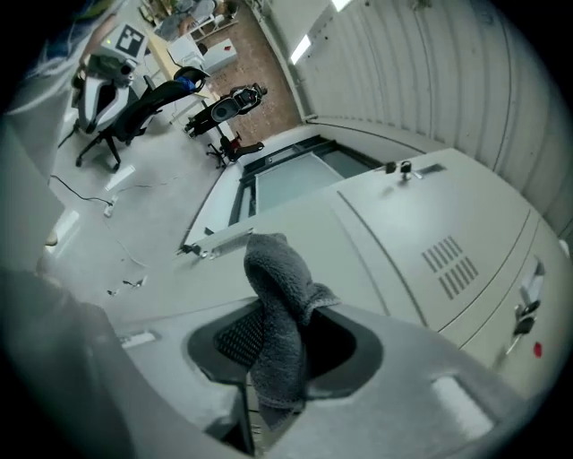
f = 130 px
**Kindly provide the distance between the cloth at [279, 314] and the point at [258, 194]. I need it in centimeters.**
226.7 centimeters.

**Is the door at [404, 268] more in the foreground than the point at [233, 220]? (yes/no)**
Yes.

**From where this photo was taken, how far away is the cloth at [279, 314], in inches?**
3.3 inches.

